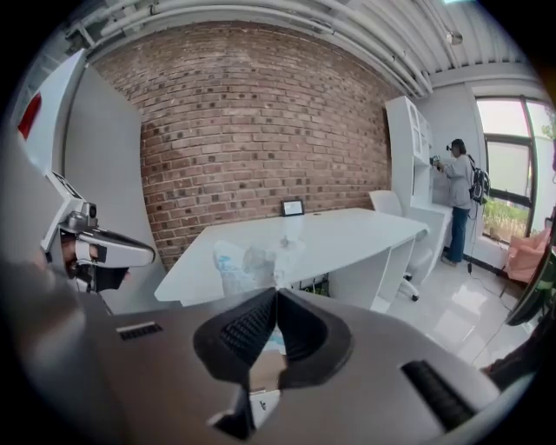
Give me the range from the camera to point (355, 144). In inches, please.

approximately 37.9 inches

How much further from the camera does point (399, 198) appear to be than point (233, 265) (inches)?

approximately 38.4 inches

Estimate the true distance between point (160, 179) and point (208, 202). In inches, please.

approximately 13.2 inches

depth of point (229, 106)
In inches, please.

approximately 24.4 inches

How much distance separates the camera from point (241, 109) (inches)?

approximately 25.5 inches

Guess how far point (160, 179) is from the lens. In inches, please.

approximately 23.8 inches

